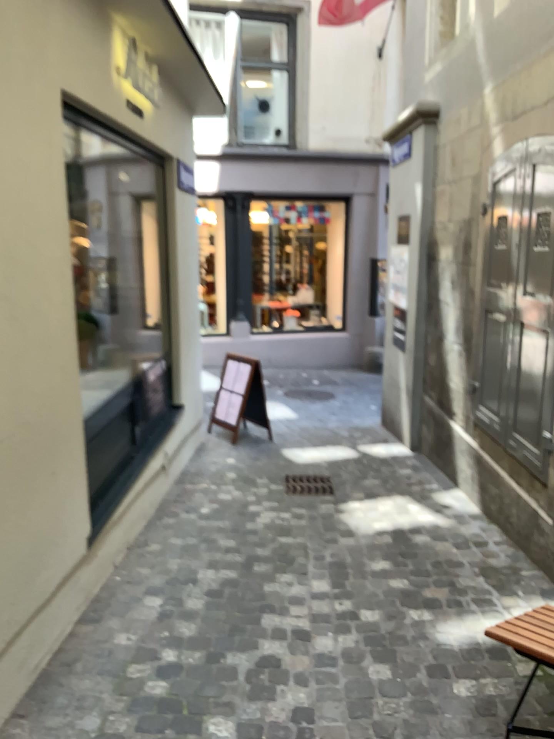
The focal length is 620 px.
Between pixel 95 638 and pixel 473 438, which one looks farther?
pixel 473 438

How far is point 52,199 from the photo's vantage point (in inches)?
92.2

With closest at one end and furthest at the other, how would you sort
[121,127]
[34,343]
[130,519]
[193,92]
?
[34,343]
[121,127]
[130,519]
[193,92]

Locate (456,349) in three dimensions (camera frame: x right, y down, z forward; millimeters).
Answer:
(1280, -130, 4477)

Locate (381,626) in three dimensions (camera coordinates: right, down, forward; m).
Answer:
(0.44, 1.12, 2.69)

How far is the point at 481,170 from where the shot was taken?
395 centimetres

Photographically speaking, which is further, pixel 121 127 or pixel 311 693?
pixel 121 127

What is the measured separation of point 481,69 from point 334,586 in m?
3.29

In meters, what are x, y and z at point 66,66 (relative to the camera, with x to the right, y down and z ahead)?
(-0.84, -1.19, 2.46)

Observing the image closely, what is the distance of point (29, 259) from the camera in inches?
85.7

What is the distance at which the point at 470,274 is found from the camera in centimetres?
414

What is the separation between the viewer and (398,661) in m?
2.42

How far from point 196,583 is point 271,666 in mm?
766

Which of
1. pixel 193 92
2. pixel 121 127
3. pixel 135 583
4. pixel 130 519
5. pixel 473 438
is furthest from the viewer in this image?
pixel 193 92

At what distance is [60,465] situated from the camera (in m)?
2.44

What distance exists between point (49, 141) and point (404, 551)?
8.75 ft

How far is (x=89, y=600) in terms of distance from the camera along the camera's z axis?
2785mm

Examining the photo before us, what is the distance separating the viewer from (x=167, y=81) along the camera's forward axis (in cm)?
418

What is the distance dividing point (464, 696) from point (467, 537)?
4.81 ft

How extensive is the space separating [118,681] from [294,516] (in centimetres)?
191

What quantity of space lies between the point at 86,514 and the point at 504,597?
1928 millimetres

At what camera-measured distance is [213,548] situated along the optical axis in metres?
3.48
